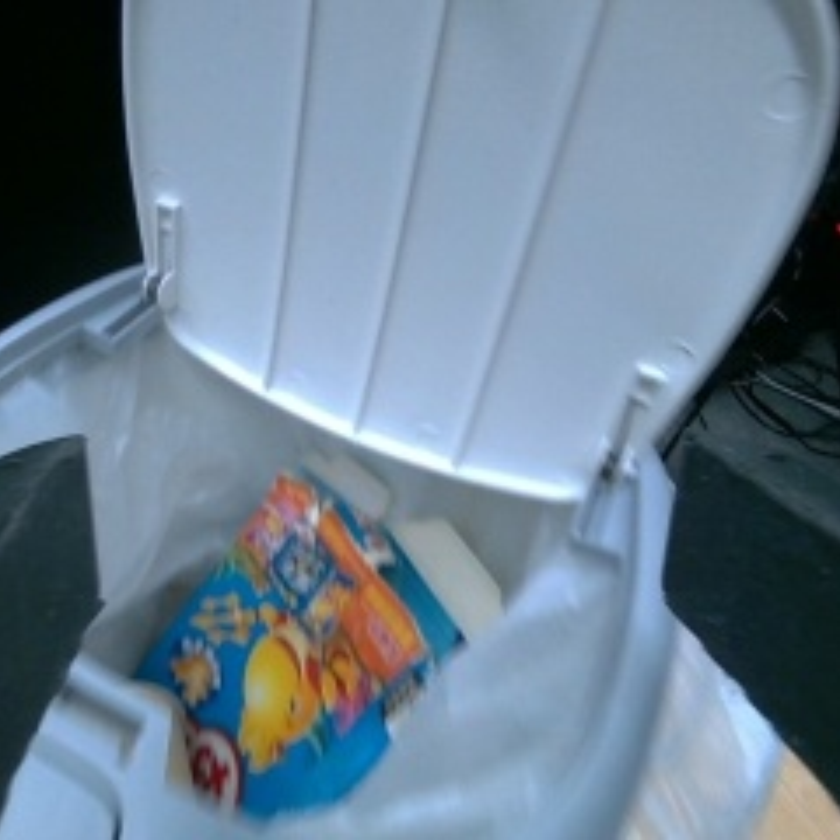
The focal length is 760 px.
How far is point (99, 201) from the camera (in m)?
1.529
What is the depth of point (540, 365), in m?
0.198
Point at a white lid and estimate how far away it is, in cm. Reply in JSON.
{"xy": [484, 183], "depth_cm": 18.5}
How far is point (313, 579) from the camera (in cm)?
28.8
